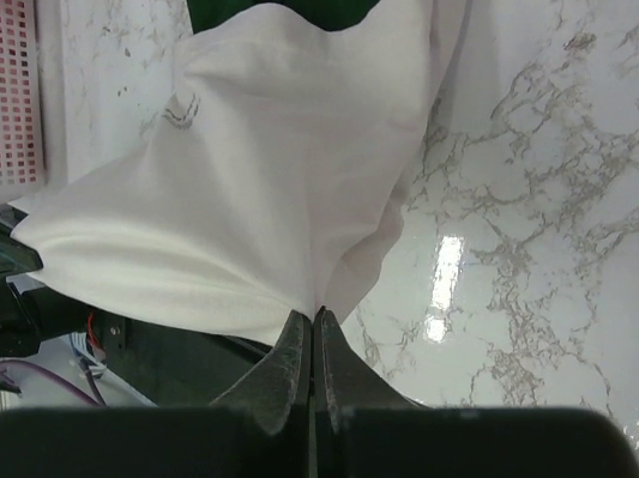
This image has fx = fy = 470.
Question: Could you tell me how far apart the spot at pixel (300, 247) and the spot at pixel (550, 109) really are (centimeters)? Round it. Don't use digits.
Answer: sixteen centimetres

Question: Could you tell me how far apart the spot at pixel (420, 65) and the spot at pixel (540, 84) really are (centimeters)? Round it. Don't use digits.
Answer: six centimetres

Question: Could you tell me how far apart the spot at pixel (52, 358) and the spot at pixel (37, 78) really are (centimeters)? Round it. Don't use digits.
Answer: thirty-nine centimetres

Question: What's farther from the viewpoint: the spot at pixel (52, 358) or the spot at pixel (77, 216)?
Answer: the spot at pixel (52, 358)

